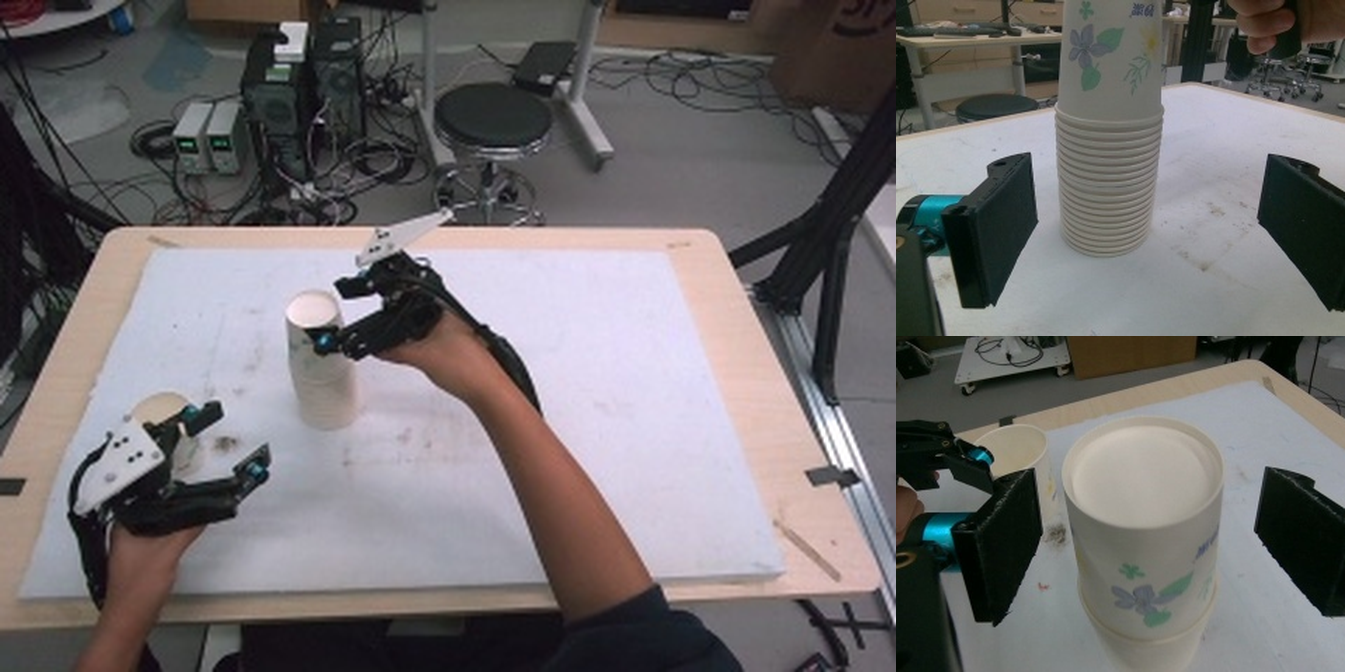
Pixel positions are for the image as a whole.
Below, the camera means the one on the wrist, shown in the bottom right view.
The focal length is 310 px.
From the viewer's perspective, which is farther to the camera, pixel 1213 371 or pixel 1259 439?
pixel 1213 371

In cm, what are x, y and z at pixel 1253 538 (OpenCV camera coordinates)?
(12.4, 3.2, 28.2)

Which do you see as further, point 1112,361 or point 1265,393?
point 1112,361

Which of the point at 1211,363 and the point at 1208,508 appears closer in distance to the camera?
the point at 1208,508

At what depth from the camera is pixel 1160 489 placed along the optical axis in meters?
0.098

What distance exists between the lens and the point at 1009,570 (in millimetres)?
84

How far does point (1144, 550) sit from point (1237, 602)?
187 mm

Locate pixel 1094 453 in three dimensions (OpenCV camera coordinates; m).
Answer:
(-0.009, -0.019, 0.111)

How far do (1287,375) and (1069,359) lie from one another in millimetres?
1221

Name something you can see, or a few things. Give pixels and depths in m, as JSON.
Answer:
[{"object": "top cup", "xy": [1148, 525], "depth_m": 0.087}]

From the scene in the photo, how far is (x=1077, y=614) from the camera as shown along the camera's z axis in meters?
0.250

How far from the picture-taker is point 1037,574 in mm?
278

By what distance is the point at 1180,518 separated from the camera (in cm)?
8.8

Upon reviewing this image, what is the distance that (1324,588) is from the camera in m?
0.078

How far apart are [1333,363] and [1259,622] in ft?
6.655

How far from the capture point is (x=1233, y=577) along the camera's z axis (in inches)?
10.19

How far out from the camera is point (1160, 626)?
13.0 cm

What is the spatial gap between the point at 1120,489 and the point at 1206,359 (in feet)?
6.758
